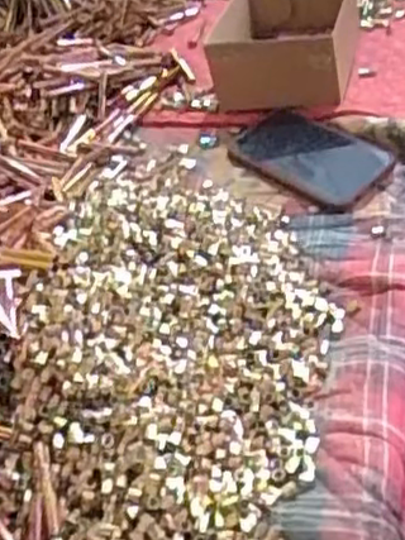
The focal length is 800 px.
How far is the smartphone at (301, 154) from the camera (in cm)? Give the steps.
Edge pixels: (248, 126), (373, 188)
Real span parallel to the image plane: about 12.8 cm
Span in the image = sqrt((373 - 248)^2 + (188 - 126)^2) = 140 px
Distance from the camera = focal length * real span / span in the image = 800 * 12.8 / 140 = 73.1 cm
